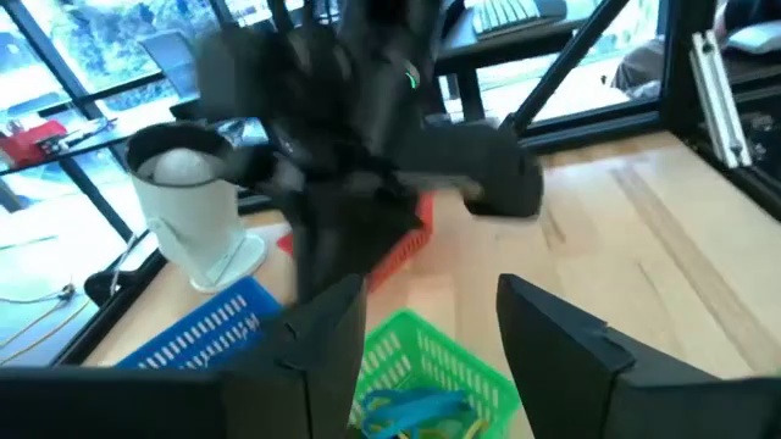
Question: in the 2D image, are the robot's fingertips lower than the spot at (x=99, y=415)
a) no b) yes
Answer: a

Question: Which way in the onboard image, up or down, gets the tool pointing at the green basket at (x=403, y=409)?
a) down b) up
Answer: a

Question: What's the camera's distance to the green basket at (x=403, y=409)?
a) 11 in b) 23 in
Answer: a

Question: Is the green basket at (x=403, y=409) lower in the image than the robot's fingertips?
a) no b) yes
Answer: b

